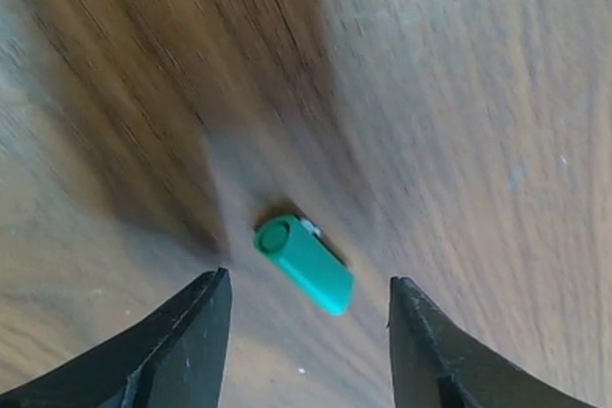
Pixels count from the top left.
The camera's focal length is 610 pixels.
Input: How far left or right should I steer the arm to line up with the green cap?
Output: 0.5 cm to the left.
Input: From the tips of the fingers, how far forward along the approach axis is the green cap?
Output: 0.6 cm.
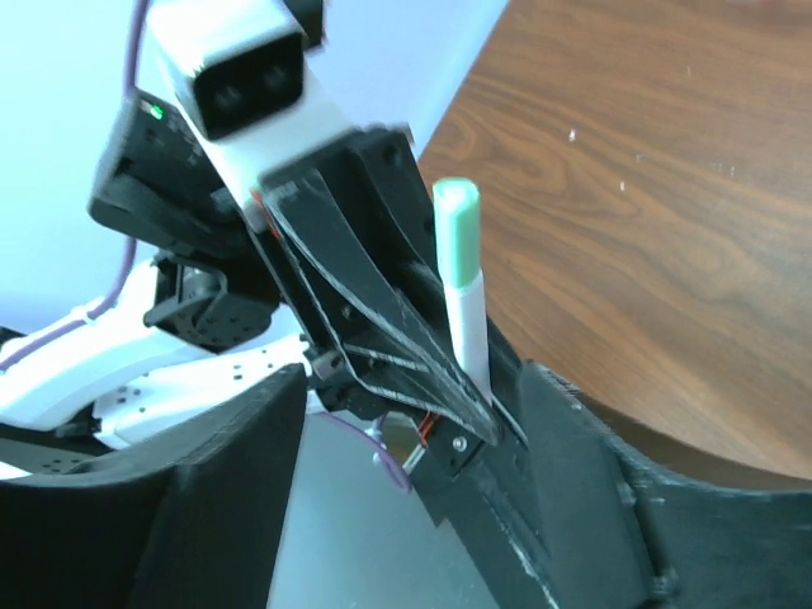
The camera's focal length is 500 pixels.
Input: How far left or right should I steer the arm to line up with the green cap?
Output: 1.2 cm to the right.
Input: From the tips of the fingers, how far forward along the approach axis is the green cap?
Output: 2.0 cm.
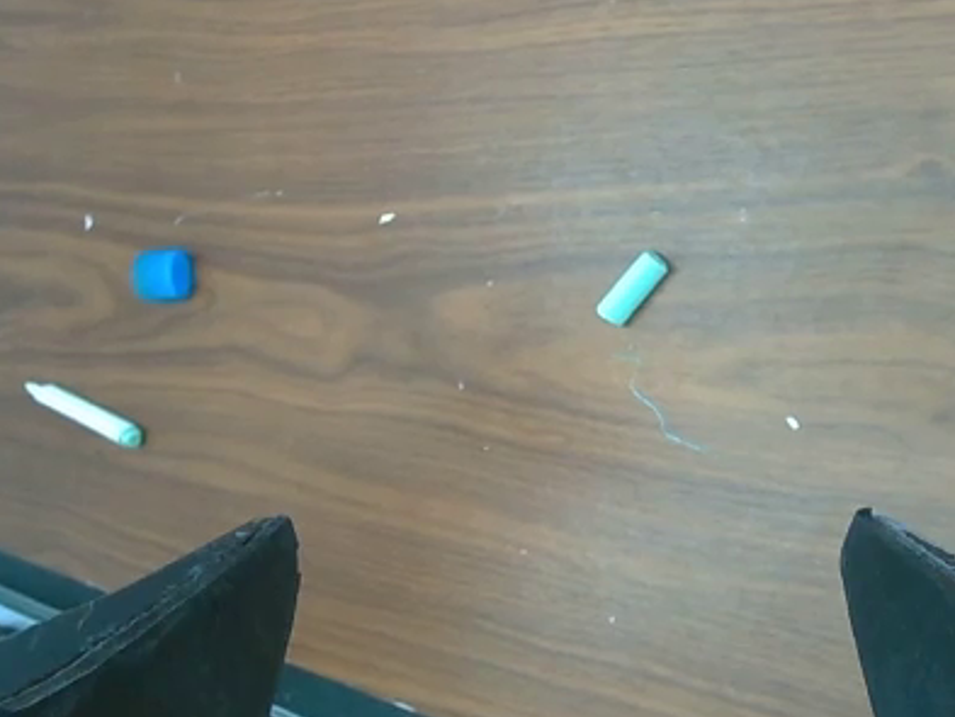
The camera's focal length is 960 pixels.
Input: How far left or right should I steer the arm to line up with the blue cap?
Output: 21.7 cm to the left.
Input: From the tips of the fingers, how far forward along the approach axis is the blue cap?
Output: 30.1 cm.
